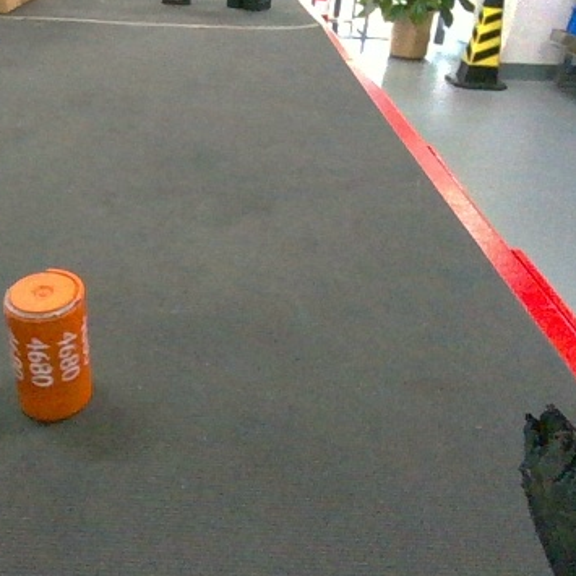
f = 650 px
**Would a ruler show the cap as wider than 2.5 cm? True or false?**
true

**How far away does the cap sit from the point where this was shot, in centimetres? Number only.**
35.2

